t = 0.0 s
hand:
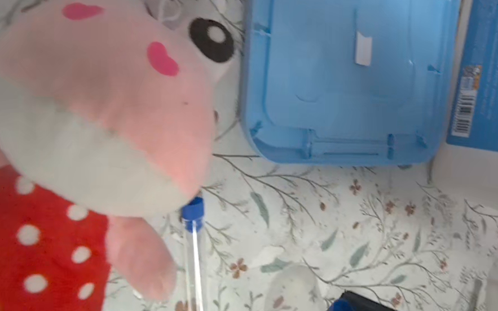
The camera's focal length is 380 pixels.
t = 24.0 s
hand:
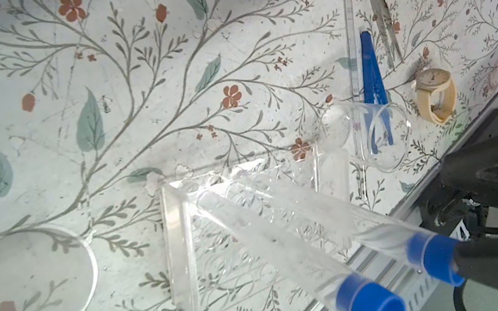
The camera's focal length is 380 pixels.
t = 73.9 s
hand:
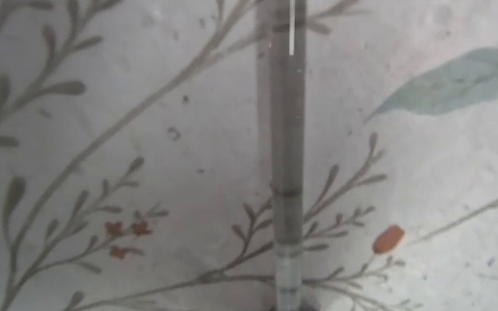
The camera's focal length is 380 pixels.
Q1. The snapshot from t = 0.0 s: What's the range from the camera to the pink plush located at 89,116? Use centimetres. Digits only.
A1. 16.2

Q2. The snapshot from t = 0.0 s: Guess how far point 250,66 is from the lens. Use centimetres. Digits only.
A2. 26.9

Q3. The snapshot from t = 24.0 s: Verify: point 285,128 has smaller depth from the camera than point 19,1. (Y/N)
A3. N

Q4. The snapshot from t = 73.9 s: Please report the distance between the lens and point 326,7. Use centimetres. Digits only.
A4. 6.0

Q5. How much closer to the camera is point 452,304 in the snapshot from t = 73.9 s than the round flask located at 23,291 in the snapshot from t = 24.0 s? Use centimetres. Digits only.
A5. 12.4

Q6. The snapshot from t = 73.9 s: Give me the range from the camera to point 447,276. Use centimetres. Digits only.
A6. 8.8

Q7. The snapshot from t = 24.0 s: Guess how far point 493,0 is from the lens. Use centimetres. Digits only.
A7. 43.4

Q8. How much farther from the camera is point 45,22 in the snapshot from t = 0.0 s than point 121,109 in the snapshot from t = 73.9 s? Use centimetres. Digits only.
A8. 9.7

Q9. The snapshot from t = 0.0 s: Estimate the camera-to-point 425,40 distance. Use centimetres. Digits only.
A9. 36.8

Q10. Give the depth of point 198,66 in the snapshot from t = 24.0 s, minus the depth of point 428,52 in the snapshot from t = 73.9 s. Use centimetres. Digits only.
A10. 18.3

